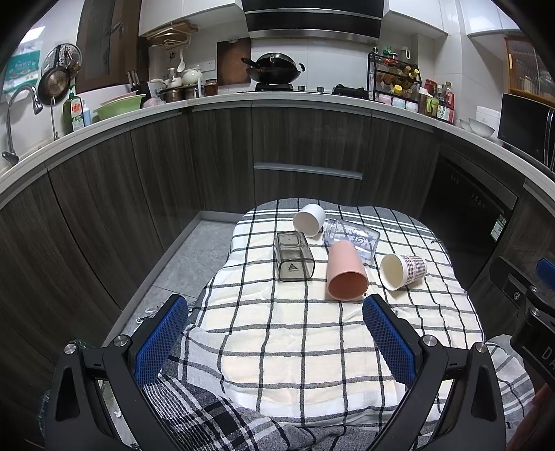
Seen from the camera, of point <308, 126> and point <373, 366> the further one is point <308, 126>.
The estimated depth of point <282, 177> from the camera is 113.8cm.
From the look of it, point <402, 101> is 94.0cm from the camera.
Looking through the camera, point <214, 355> is about 27.1cm away.
Between point <189, 335> and point <393, 369>, the one closer to the camera is point <393, 369>.
